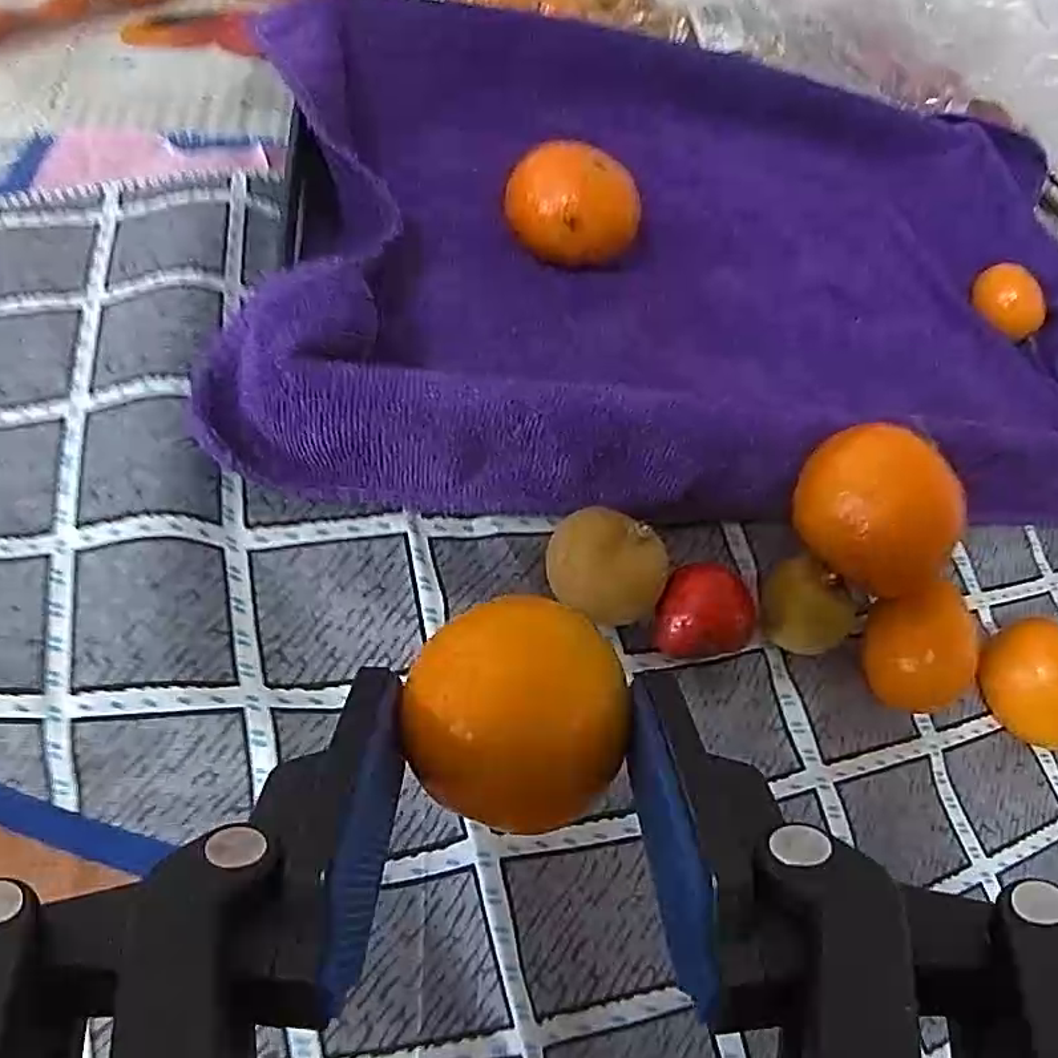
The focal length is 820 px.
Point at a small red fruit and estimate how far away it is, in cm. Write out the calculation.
Pixel: (703, 610)
Endpoints: (703, 562), (703, 657)
Apparent span = 657 − 562 = 95 px
Actual span ≈ 2.1 cm
Distance from the camera = focal length × actual span / apparent span = 820 × 2.1 / 95 = 18.1 cm
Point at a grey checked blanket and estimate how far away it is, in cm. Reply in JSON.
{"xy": [24, 414], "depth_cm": 17.9}
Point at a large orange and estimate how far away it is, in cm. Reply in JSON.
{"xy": [880, 507], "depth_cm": 16.9}
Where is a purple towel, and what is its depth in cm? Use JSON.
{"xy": [742, 317], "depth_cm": 25.8}
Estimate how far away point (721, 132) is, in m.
0.326
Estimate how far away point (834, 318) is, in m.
0.270
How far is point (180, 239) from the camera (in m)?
0.217
